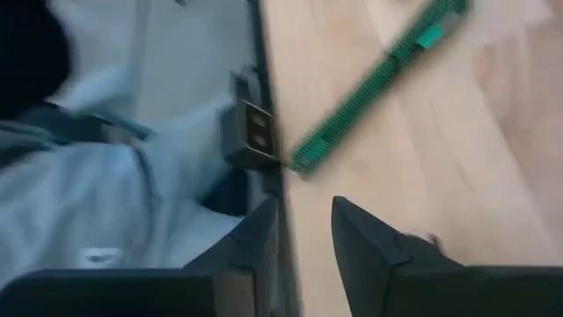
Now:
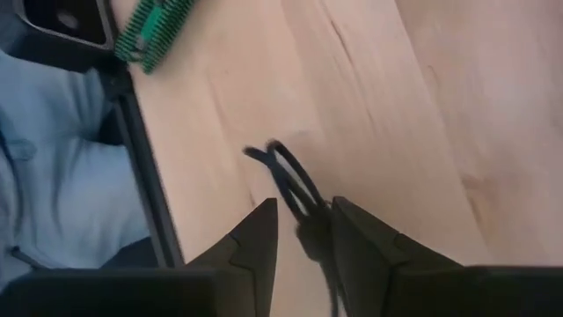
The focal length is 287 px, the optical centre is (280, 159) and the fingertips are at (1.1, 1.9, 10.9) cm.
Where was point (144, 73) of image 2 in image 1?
[299, 179]
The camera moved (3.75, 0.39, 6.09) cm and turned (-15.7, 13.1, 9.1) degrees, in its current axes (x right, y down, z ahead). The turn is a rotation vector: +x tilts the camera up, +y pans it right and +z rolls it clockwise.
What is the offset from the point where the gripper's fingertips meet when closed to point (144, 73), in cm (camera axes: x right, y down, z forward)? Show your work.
Match in image 1: (299, 179)
Lens distortion: small
With the camera's turn undone = (299, 179) rotated by (15.7, -13.1, -9.1) degrees = (229, 101)
Parallax in x = 229 - 144 = 85 px
Pixels from centre = 229 - 280 = -51 px
Depth = (focal length * move right - pixels from centre * move ahead) / parallax = (287 * 3.75 - (-51) * 6.09) / 85 = (1076.25 - (-310.59)) / 85 = 1386.84 / 85 = 16.3 cm
Right of the camera = (x - centre x) * depth / focal length = (144 - 280) * 16.3 / 287 = -7.7 cm
Down from the camera = (y - centre y) * depth / focal length = (73 - 159) * 16.3 / 287 = -4.9 cm
Offset = (right, down, depth) - fingertips = (-7.7, -4.9, 16.3) - (1.1, 1.9, 10.9) = (-8.8, -6.8, 5.4) cm
Would closing now pinch that exact spot? no
